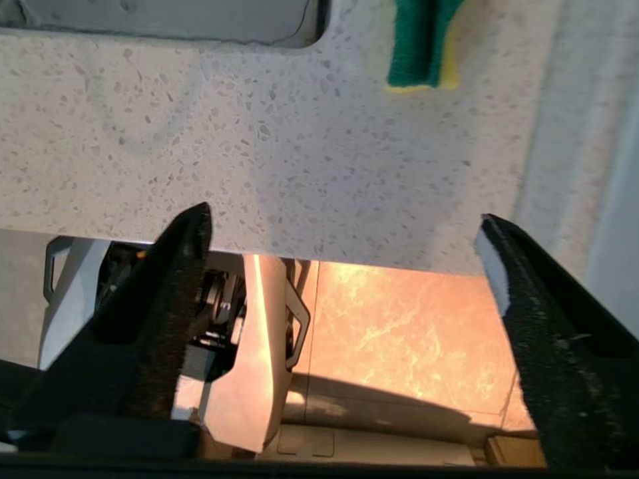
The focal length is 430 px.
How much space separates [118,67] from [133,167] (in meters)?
0.048

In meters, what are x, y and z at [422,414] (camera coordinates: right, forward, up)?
(0.309, 1.299, -0.529)

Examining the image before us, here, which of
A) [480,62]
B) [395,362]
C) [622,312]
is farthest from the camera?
[395,362]

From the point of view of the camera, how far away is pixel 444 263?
0.229 meters

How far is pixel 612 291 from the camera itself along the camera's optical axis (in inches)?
6.92

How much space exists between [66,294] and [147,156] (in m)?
0.918

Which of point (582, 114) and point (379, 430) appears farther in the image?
point (379, 430)

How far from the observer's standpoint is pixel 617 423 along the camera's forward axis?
6.6 centimetres

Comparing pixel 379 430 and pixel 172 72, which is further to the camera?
pixel 379 430

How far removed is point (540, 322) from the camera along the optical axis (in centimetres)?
9.0

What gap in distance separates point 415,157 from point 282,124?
6.7 cm

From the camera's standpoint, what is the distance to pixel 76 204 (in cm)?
22.5

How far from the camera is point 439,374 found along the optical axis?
1.276m

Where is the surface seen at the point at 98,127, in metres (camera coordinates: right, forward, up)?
(-0.111, 0.212, 0.057)

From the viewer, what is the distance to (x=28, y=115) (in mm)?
211

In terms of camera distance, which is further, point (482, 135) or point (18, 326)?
point (18, 326)

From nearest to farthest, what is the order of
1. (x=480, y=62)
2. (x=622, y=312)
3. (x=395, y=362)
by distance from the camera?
(x=622, y=312) → (x=480, y=62) → (x=395, y=362)

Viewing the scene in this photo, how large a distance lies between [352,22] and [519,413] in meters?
1.359

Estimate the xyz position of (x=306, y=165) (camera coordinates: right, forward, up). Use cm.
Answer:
(-0.7, 21.5, 3.7)

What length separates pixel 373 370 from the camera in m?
1.283

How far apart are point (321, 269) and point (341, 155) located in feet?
3.307

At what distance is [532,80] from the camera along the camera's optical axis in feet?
0.651

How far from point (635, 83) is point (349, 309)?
1.118 m
